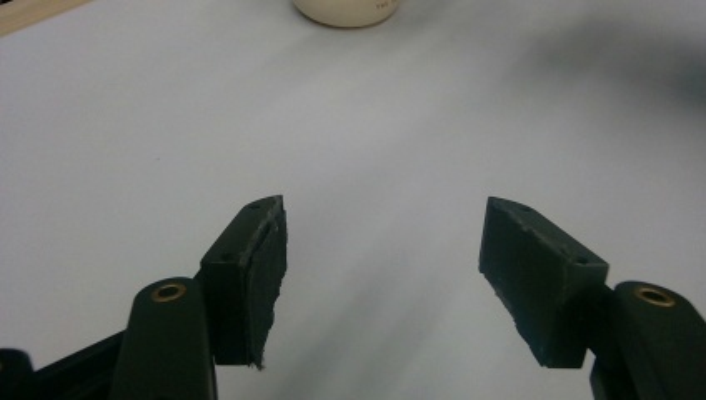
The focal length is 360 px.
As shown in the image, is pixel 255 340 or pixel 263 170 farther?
pixel 263 170

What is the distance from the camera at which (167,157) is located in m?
0.231

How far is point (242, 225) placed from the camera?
0.274ft

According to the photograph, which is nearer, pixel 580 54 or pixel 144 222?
pixel 144 222

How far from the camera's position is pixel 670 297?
0.065 m

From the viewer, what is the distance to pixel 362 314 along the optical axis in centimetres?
18.4

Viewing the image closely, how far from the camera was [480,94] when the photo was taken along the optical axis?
0.282 metres

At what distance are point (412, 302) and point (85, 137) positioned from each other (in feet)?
0.764

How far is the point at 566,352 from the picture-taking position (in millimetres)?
74

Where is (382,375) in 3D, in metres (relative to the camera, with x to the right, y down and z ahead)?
(0.014, 0.082, 0.169)

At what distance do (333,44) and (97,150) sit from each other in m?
0.194

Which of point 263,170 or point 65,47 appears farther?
point 65,47

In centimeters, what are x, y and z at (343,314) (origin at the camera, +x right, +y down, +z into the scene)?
(-0.5, 5.8, 18.4)

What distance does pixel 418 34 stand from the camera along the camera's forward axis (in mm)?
320

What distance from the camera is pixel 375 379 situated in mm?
168

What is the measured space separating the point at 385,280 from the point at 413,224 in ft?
0.131

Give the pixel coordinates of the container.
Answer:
(345,12)

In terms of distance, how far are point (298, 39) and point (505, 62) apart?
0.176m
